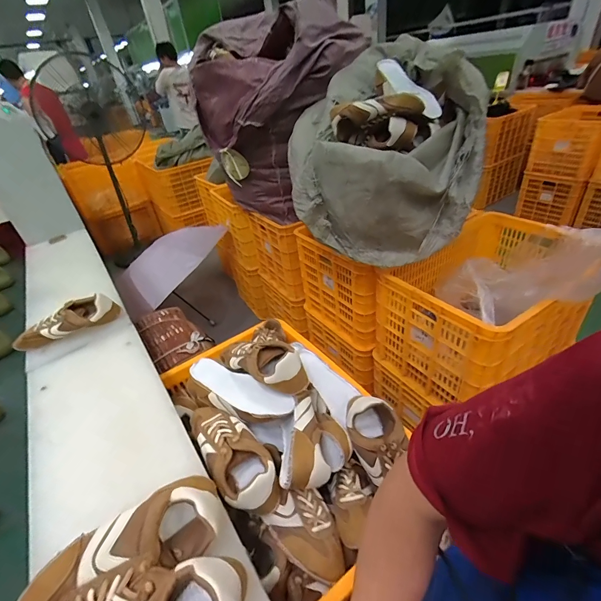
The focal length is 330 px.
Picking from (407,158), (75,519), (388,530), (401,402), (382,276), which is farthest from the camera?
(401,402)

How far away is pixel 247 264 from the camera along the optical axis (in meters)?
1.865

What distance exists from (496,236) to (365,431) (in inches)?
39.48

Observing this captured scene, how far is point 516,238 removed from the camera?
3.975 feet

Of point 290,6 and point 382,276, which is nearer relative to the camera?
point 382,276

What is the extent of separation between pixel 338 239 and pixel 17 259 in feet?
4.526

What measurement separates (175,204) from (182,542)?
260.1 centimetres

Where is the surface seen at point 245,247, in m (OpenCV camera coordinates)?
(-0.291, -0.280, 1.778)

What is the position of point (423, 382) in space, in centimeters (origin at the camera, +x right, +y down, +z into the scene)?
(38.7, 25.7, 105.2)

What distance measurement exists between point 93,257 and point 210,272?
34.09 inches

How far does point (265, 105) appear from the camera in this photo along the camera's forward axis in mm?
1106

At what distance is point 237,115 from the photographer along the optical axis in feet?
3.793

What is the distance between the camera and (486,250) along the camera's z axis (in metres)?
1.314

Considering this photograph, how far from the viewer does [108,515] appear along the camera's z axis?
0.473 m

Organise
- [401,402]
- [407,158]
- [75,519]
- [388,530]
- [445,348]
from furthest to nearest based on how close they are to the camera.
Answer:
[401,402] > [445,348] > [407,158] > [75,519] > [388,530]

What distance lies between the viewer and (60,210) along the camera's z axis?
1.433 m

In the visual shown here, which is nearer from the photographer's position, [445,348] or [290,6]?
[445,348]

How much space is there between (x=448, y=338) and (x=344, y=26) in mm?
1075

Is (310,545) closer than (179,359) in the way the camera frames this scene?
Yes

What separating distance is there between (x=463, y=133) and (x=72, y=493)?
3.684 feet

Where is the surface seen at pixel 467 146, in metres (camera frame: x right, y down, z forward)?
(0.433, -0.399, 0.863)

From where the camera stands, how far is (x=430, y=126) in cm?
85.6

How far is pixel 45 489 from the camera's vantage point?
51.7 cm
